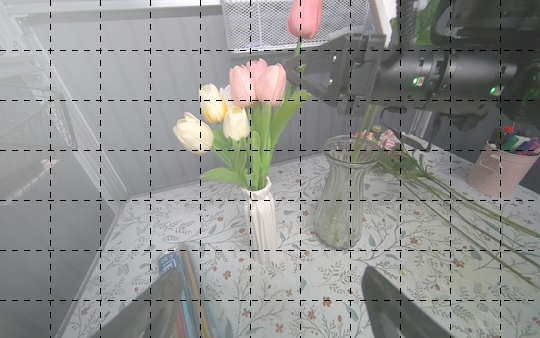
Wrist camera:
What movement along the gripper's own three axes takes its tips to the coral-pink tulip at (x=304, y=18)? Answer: right by 3.6 cm, up by 13.0 cm, forward by 17.8 cm
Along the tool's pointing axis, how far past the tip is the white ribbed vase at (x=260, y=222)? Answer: approx. 19.4 cm
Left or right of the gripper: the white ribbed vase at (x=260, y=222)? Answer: left
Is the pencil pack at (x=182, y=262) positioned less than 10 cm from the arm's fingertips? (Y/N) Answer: N
